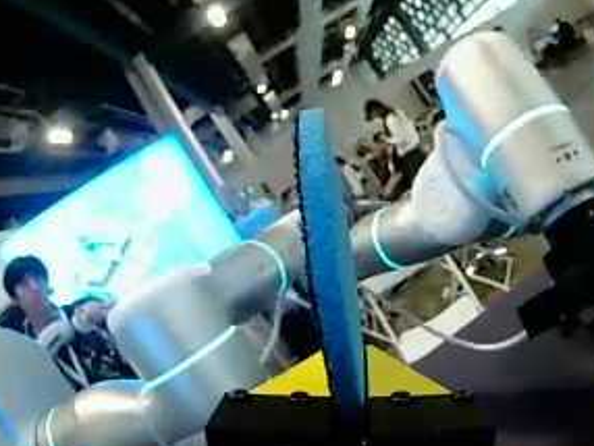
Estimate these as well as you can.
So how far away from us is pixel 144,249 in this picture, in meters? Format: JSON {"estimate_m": 1.903}
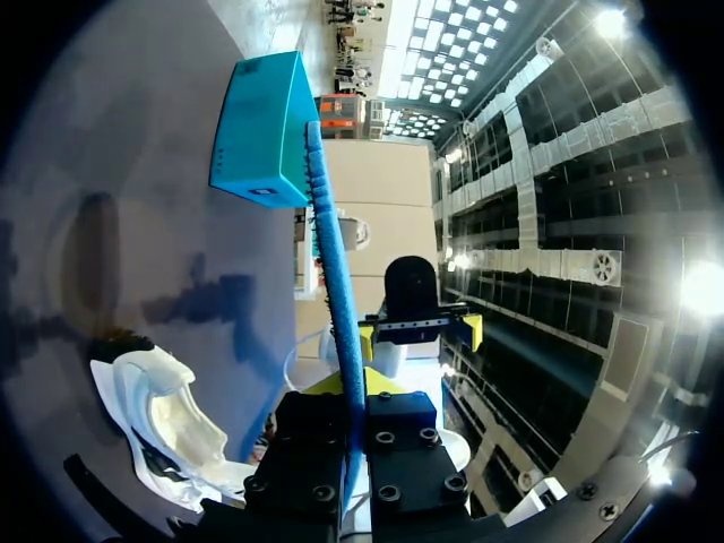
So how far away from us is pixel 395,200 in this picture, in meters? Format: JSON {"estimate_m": 2.429}
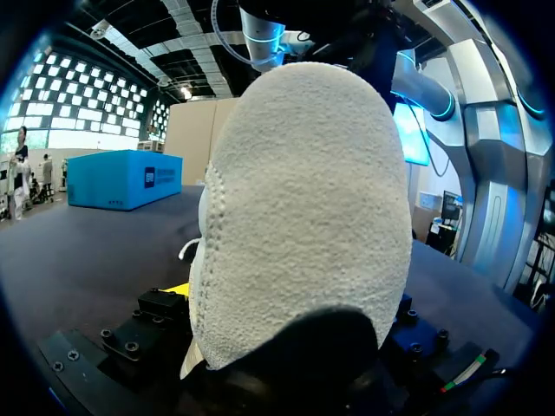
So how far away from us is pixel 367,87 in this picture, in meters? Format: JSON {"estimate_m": 0.048}
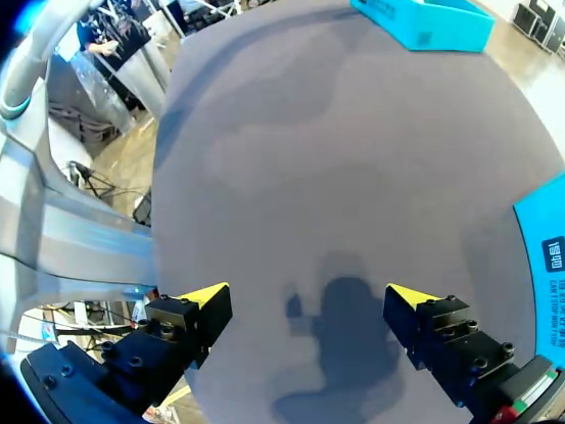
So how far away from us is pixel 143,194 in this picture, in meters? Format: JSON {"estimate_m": 1.480}
